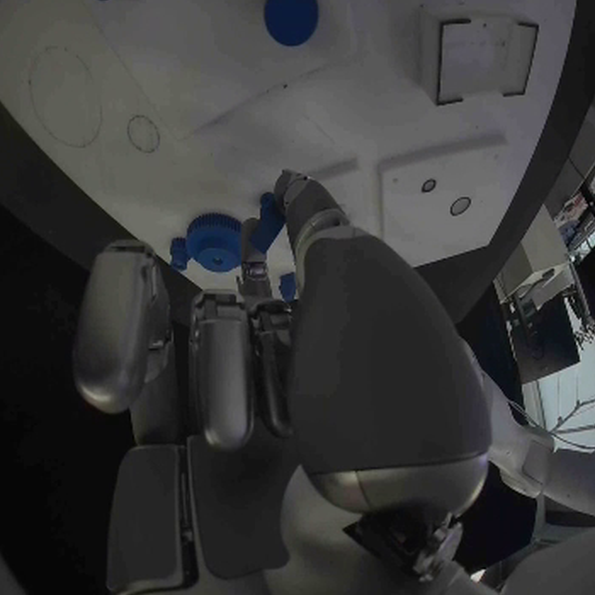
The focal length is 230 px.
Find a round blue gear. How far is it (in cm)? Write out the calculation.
Pixel: (215, 240)
Endpoints: (214, 215), (214, 271)
Apparent span = 271 − 215 = 56 px
Real span ≈ 4.5 cm
Distance from the camera = focal length × real span ÷ apparent span = 230 × 4.5 ÷ 56 = 18.5 cm
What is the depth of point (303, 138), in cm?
13.9
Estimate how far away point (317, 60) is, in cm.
9.2
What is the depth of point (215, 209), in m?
0.18
